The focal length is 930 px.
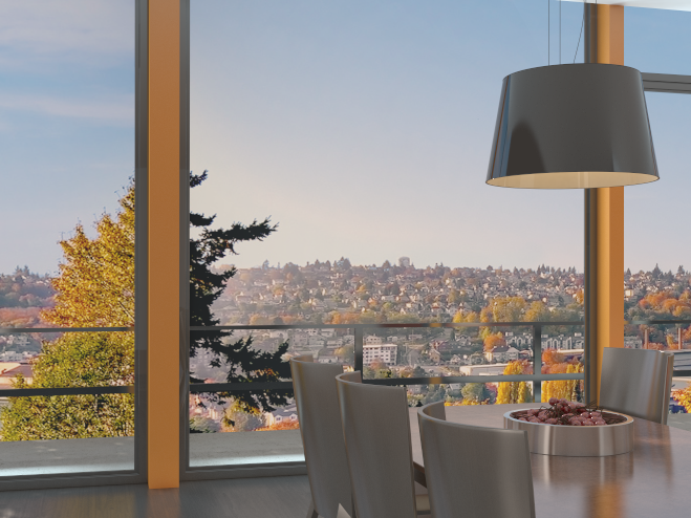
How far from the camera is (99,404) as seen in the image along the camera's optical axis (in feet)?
18.6

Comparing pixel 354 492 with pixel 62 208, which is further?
pixel 62 208

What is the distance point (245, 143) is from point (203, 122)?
294 millimetres

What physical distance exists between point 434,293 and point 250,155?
1.53 m

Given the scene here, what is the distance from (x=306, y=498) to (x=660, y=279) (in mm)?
3104

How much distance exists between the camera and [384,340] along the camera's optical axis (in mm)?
6166

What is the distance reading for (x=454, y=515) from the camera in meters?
2.02

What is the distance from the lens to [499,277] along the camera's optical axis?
6.39 m

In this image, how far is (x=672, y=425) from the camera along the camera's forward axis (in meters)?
6.73

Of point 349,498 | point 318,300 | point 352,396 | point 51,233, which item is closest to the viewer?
point 352,396

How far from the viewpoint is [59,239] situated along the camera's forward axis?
5638 mm

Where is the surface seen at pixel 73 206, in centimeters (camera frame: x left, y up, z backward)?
(166, 32, -566)

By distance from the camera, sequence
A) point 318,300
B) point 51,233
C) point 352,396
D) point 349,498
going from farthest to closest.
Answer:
1. point 318,300
2. point 51,233
3. point 349,498
4. point 352,396

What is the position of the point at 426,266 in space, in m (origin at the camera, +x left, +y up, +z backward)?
(-0.54, -0.05, -6.25)

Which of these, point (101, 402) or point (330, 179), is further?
point (330, 179)

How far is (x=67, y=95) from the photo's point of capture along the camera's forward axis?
18.6 feet

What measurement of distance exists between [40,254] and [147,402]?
43.7 inches

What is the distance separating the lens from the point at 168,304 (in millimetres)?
5611

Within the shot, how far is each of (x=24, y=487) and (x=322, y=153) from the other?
277cm

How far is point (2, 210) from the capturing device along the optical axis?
18.2 ft

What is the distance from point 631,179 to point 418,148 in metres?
3.07

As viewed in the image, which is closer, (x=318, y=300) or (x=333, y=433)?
(x=333, y=433)

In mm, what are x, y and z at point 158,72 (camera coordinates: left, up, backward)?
(1126, 1123, -5619)
